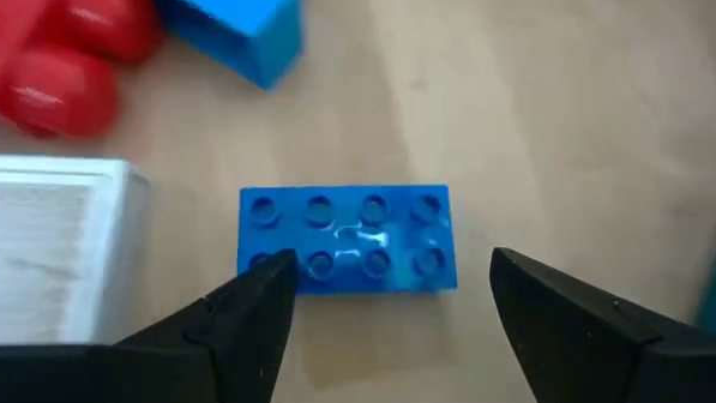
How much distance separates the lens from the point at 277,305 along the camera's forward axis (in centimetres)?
8.7

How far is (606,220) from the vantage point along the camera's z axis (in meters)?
0.144

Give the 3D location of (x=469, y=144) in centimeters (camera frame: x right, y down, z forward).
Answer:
(4.1, -2.1, 14.5)

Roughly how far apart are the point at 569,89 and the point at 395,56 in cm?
7.1

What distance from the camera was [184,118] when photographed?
13.5 cm

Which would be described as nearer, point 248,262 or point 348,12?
point 248,262

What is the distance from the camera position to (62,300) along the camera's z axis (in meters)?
0.102

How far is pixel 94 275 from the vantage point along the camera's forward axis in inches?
4.15

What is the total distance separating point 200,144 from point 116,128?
2.9 cm

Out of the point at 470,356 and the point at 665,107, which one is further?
the point at 665,107

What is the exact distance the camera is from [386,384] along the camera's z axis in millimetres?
122

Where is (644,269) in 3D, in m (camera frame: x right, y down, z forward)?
(0.104, 0.025, 0.141)

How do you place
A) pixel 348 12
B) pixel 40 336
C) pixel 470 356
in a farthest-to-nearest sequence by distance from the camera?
pixel 348 12 > pixel 470 356 > pixel 40 336

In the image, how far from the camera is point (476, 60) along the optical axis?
0.154 m

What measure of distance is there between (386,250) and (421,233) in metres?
0.012

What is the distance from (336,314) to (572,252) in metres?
0.087

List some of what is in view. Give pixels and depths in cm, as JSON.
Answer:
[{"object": "flat blue brick", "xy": [347, 236], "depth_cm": 11.5}, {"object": "red brick", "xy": [53, 52], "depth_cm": 11.5}, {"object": "card pack", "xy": [41, 256], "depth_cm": 10.4}]

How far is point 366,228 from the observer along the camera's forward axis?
116mm
